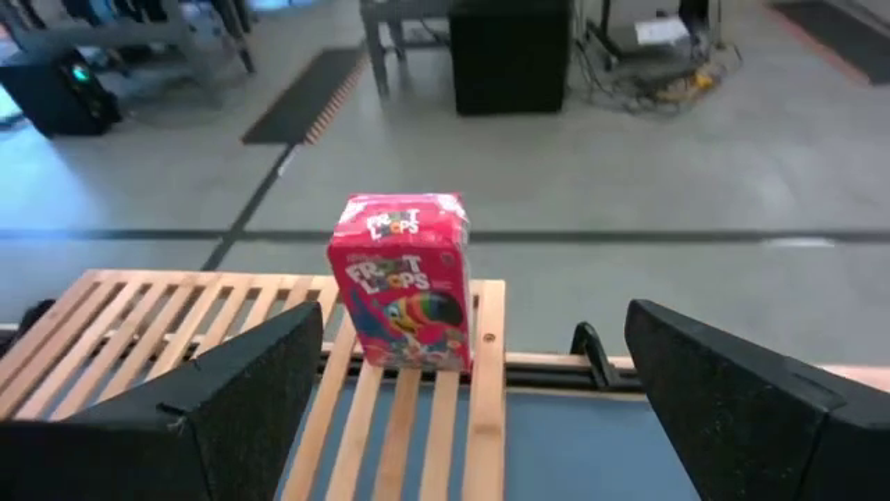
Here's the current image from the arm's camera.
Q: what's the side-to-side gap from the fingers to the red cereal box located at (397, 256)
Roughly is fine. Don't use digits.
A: Three centimetres left.
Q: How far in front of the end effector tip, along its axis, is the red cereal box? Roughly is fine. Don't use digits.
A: Thirteen centimetres.
